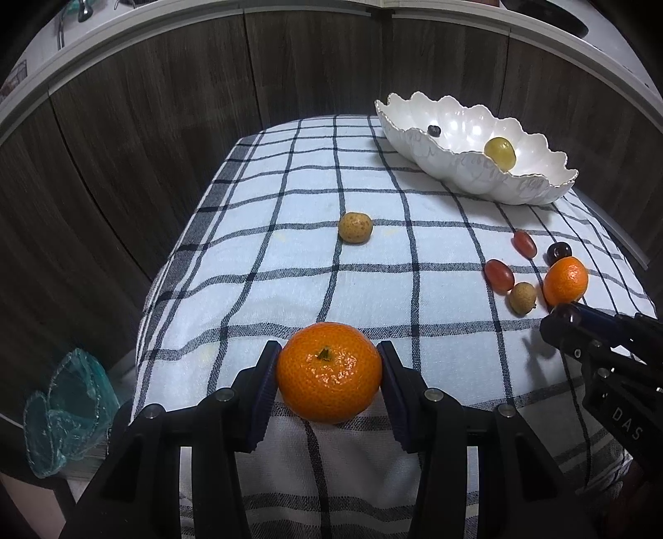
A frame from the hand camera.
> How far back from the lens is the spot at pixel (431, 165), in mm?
Estimated at 223 mm.
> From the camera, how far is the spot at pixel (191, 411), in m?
0.067 m.
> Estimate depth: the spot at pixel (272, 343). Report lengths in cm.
It's 11.2 cm away.
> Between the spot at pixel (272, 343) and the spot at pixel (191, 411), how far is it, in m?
0.051 m
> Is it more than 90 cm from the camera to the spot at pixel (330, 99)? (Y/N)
N
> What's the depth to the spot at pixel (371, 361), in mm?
99 mm from the camera.
